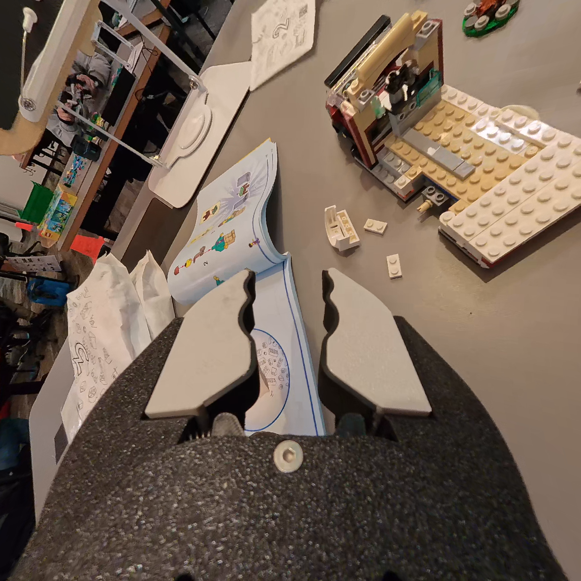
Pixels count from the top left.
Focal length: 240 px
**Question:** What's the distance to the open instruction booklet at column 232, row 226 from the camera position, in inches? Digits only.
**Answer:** 8.7

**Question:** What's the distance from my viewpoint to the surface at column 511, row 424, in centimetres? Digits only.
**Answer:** 12.4

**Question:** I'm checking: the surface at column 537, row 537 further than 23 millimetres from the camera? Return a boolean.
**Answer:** True

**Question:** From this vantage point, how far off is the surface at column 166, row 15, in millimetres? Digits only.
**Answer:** 1096

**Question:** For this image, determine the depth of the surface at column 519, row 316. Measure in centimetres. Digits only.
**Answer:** 13.2

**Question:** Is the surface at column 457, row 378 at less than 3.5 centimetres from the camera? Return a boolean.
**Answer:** False

